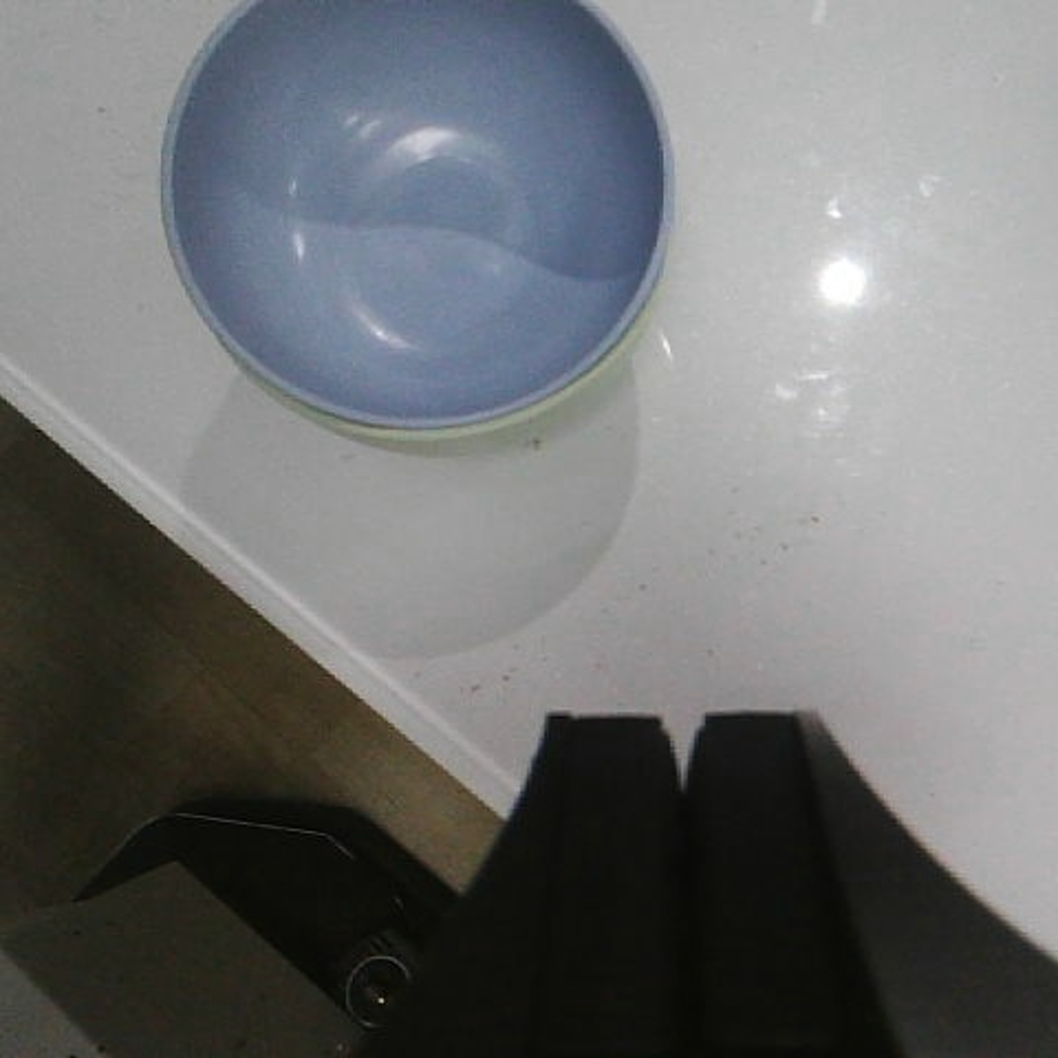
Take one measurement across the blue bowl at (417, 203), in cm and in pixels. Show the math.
Actual size ≈ 13.2 cm
Opposite edges: (166, 216), (666, 216)
Apparent size = 666 - 166 = 500 px
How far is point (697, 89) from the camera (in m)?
0.396
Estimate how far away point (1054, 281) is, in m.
0.368
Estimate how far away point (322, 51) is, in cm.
31.6
